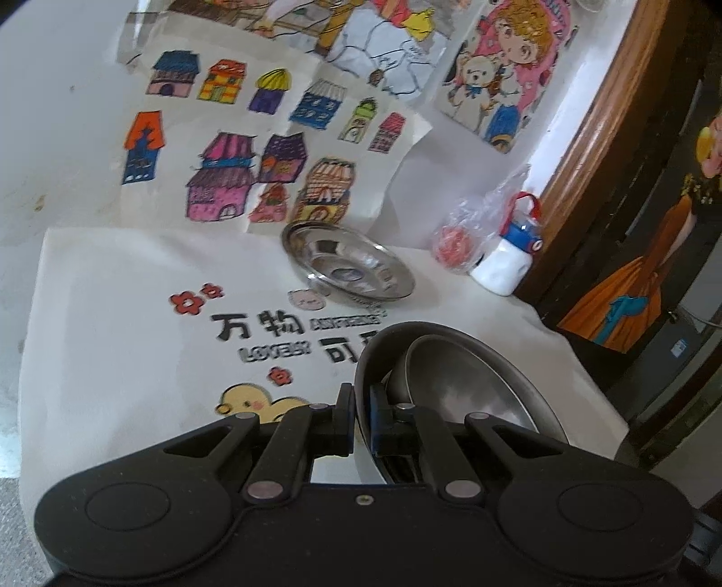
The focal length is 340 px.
Query: If I drew a straight line from the large steel bowl seen at x=502, y=369 to the shallow steel plate seen at x=348, y=262, how long would it be?
Result: Just about 270 millimeters.
Query: If I drew a straight line from the white cloth seen at x=113, y=316 to the spot at x=489, y=149, how long would it be?
Result: Just about 628 millimeters.
Query: If I drew a straight line from the spot at x=642, y=205 to the spot at x=400, y=83, how long would it be?
Result: Just about 809 millimeters.
Query: If I drew a straight line from the spot at x=208, y=41 to the spot at x=581, y=438, how long would it be?
Result: Just about 645 millimeters.
Query: If I drew a straight line from the spot at x=463, y=506 to the spot at x=90, y=328, how long would it be?
Result: Just about 277 millimeters.
Query: Say which is nearer to the lens: the spot at x=489, y=149 or the large steel bowl seen at x=502, y=369.
Result: Pretty sure it's the large steel bowl seen at x=502, y=369.
Query: Does the white cloth seen at x=113, y=316 sit beyond the 500 millimeters mark from the camera?
Result: No.
Query: For the spot at x=581, y=438 and the spot at x=90, y=328, whose distance to the camera is larger?
Result: The spot at x=581, y=438 lies farther out.
